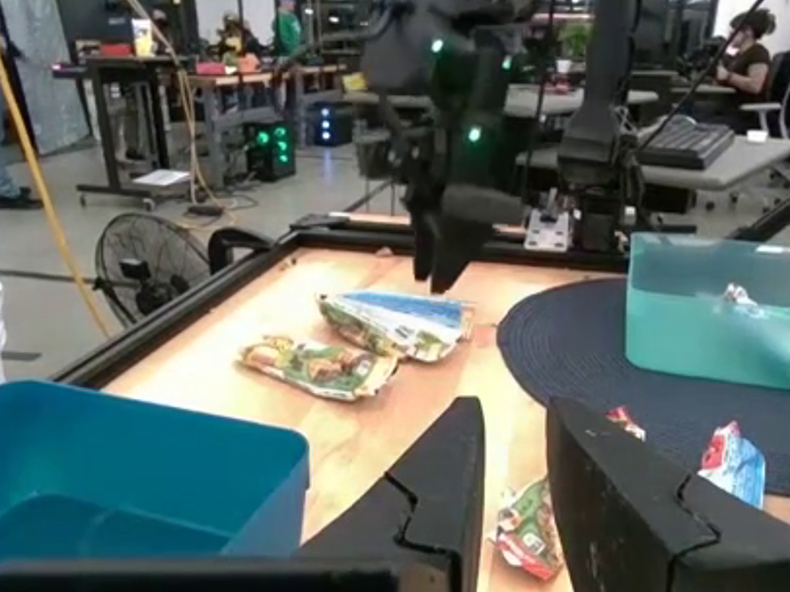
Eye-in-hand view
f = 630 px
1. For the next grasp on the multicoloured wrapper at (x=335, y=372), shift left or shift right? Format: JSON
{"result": "left"}
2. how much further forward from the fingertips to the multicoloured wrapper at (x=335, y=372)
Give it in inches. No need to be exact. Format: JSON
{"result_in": 13}
